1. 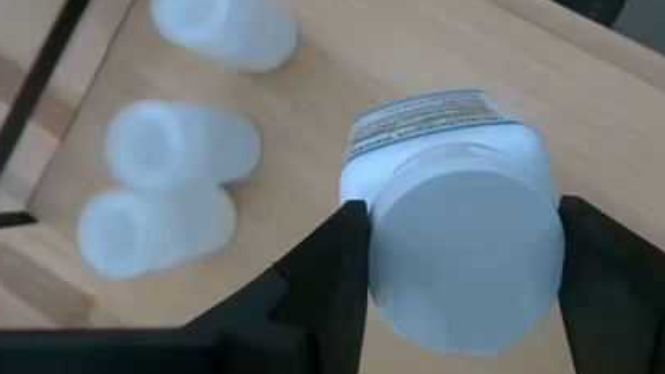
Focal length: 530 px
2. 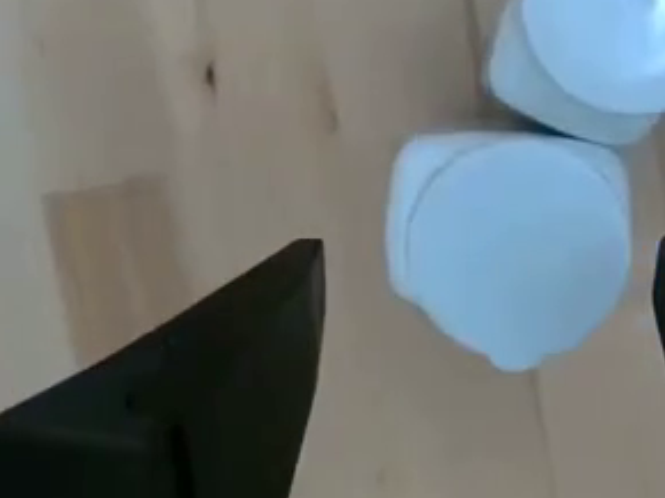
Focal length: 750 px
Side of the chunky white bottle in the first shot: left.
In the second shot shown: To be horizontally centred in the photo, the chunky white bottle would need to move left.
